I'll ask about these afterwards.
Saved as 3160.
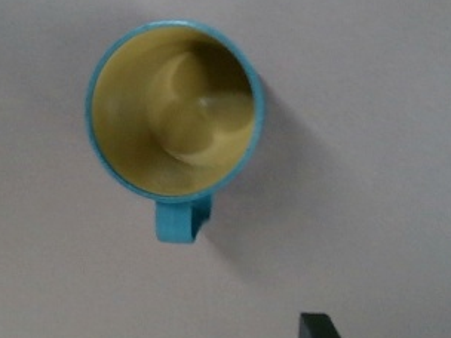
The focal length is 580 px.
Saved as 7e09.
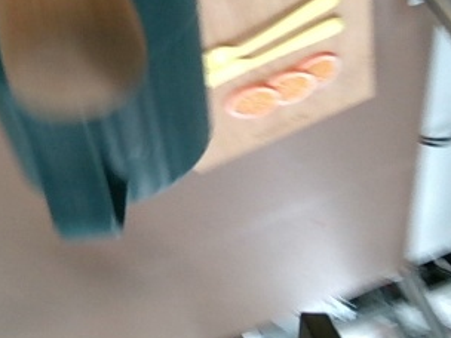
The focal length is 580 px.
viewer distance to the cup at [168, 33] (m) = 0.147
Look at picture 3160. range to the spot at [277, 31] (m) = 0.344
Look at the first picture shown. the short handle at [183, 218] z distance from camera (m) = 0.276
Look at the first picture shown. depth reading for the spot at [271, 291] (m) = 0.361
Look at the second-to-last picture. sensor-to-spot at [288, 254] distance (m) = 0.357
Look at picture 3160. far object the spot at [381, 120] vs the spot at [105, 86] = spot at [381, 120]
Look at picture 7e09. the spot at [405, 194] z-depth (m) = 1.132
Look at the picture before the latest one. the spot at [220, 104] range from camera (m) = 0.351
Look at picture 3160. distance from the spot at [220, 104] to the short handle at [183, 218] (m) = 0.100
